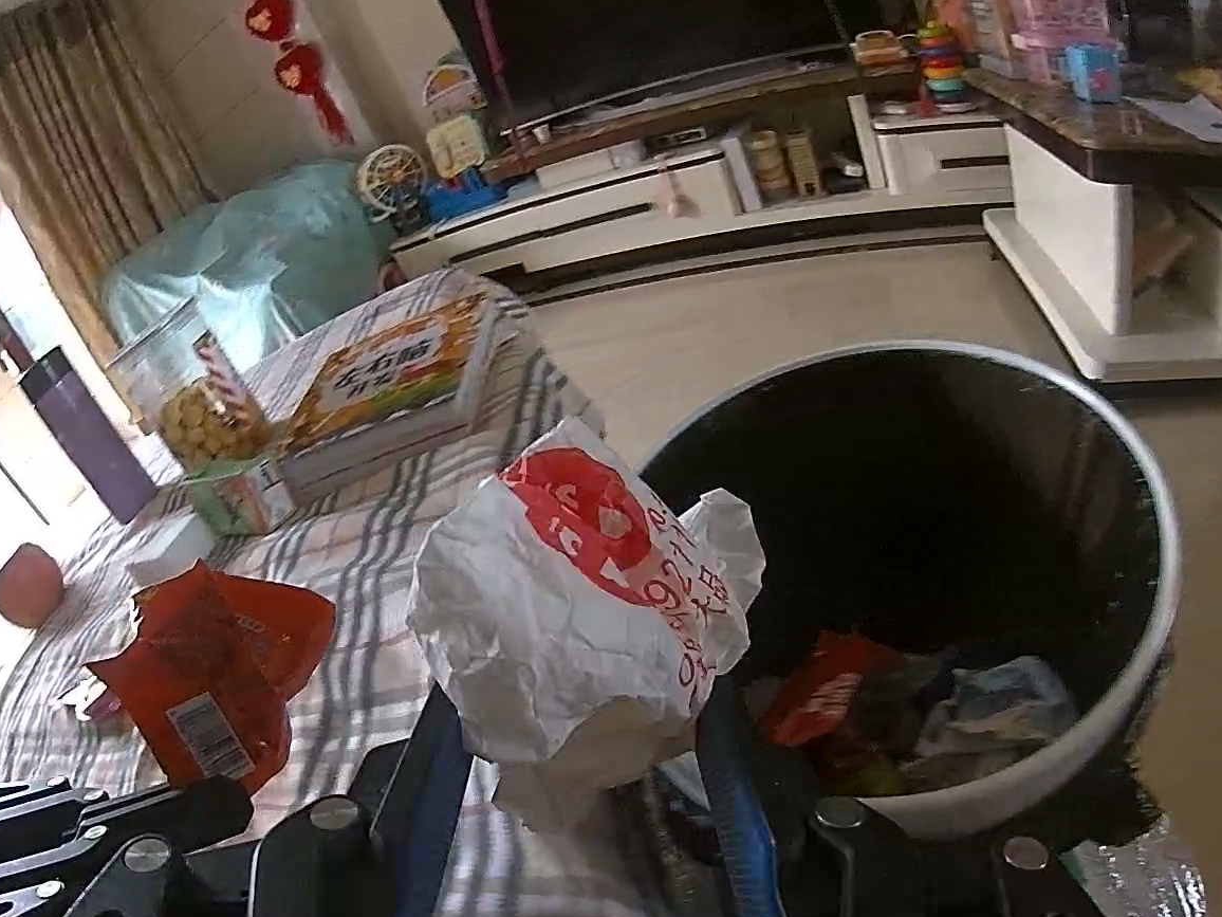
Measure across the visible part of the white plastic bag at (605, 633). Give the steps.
Real size ≈ 5.7 cm
Edges: (487, 480), (691, 745)
Size in the image = √((691 - 487)² + (745 - 480)²) = 334 px
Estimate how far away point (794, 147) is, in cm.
142.2
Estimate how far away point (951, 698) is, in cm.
22.7
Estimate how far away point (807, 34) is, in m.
1.239
